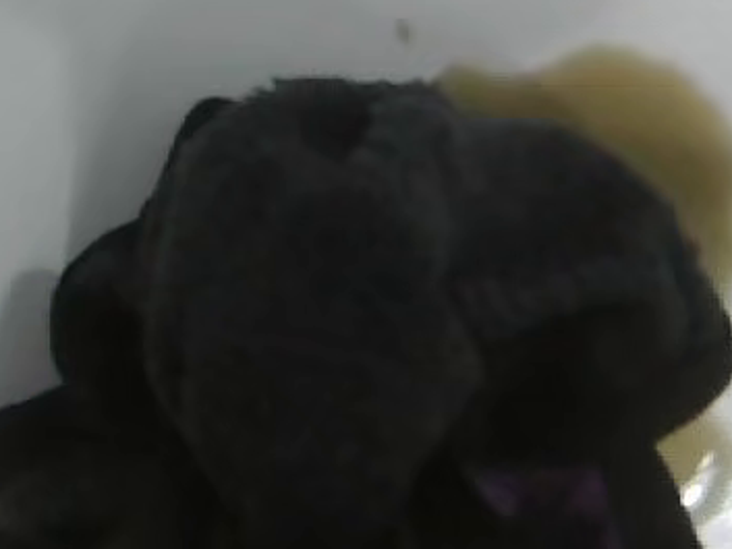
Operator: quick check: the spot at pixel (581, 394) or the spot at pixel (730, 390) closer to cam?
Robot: spot at pixel (581, 394)
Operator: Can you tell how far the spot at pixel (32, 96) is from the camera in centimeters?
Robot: 13.6
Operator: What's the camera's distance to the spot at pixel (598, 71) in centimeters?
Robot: 13.5
